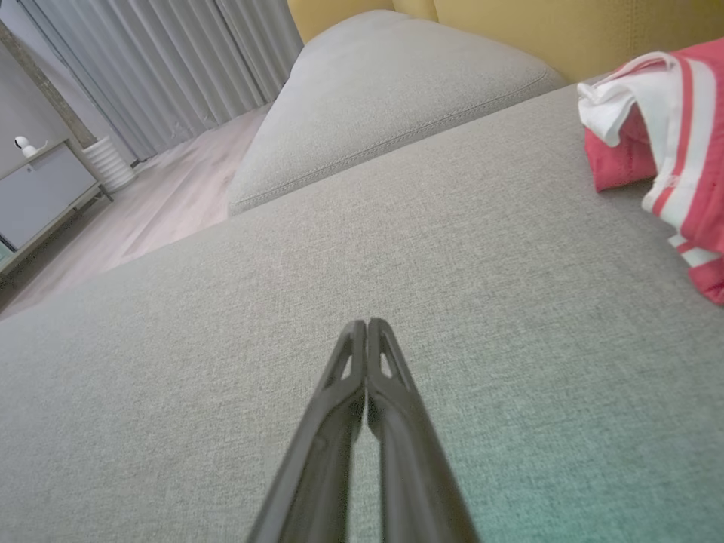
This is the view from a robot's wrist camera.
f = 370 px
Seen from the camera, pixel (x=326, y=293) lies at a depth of 0.219 metres.
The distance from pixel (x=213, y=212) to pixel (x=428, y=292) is 1.671 metres.
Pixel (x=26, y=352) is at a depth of 0.328 metres.
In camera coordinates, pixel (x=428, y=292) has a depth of 0.190 metres.
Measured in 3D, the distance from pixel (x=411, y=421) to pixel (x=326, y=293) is 0.157 metres.
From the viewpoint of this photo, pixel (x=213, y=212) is 1.685 metres away.
